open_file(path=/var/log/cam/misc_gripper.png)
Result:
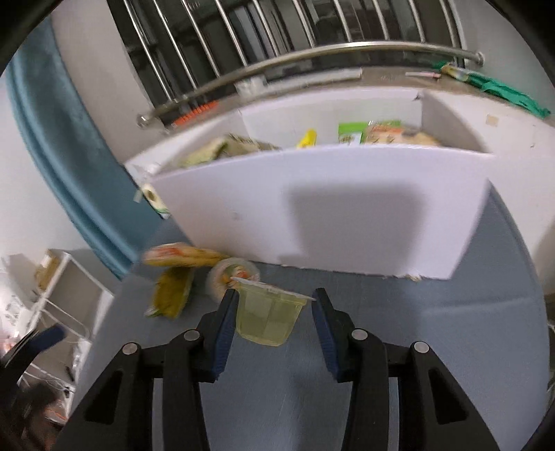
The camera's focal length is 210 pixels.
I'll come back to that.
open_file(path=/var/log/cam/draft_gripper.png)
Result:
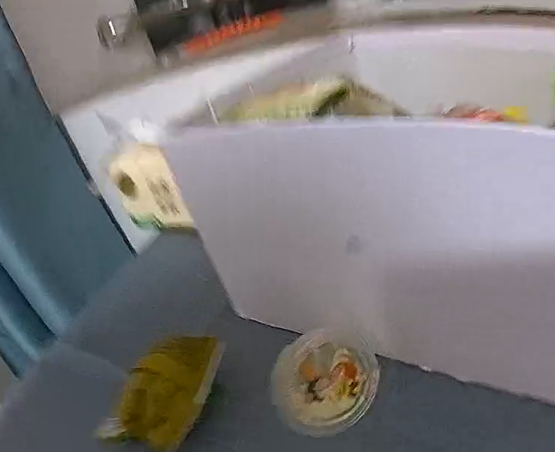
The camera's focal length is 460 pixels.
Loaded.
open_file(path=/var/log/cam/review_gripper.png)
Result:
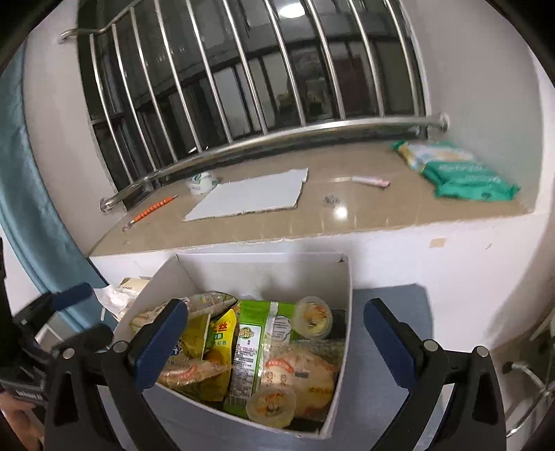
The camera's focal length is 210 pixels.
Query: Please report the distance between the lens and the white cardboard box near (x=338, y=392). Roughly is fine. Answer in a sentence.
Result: The distance between the lens and the white cardboard box near (x=338, y=392) is 12 cm.
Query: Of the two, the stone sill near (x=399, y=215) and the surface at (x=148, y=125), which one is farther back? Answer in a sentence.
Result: Of the stone sill near (x=399, y=215) and the surface at (x=148, y=125), the more distant from the viewpoint is the surface at (x=148, y=125).
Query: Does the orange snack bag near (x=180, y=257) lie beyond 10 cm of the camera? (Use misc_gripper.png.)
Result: Yes.
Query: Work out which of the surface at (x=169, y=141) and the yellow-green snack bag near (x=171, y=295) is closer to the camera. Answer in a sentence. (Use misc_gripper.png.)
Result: Of the two, the surface at (x=169, y=141) and the yellow-green snack bag near (x=171, y=295), the one nearest the camera is the yellow-green snack bag near (x=171, y=295).
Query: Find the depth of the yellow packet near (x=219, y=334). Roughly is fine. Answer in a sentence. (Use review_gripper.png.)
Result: The camera's distance to the yellow packet near (x=219, y=334) comes out to 25 cm.
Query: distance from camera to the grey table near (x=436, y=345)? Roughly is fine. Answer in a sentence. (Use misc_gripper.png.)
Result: The grey table near (x=436, y=345) lies at roughly 11 cm from the camera.
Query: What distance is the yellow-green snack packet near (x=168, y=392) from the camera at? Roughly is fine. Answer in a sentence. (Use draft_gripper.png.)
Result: The yellow-green snack packet near (x=168, y=392) has a depth from the camera of 20 cm.
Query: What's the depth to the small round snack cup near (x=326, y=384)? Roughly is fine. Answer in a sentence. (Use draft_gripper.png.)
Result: The range from the camera to the small round snack cup near (x=326, y=384) is 18 cm.
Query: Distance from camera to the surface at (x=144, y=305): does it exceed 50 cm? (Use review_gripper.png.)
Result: No.
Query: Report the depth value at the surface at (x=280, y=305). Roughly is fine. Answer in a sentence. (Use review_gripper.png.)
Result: The surface at (x=280, y=305) lies at roughly 25 cm from the camera.
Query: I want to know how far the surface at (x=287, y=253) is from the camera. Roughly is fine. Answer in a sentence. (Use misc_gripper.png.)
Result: The camera sees the surface at (x=287, y=253) at a depth of 19 cm.
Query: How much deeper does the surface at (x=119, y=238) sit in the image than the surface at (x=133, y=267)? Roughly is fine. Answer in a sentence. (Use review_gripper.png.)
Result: The distance from the camera to the surface at (x=119, y=238) minus the distance to the surface at (x=133, y=267) comes out to 8 cm.
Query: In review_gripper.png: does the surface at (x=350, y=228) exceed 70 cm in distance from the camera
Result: No.
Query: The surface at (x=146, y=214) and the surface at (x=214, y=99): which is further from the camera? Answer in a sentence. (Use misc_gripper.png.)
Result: In terms of distance to the camera, between the surface at (x=146, y=214) and the surface at (x=214, y=99) the larger belongs to the surface at (x=214, y=99).
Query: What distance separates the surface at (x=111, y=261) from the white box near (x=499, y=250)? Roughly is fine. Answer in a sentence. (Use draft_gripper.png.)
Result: A straight line from the surface at (x=111, y=261) to the white box near (x=499, y=250) would be 62 cm long.
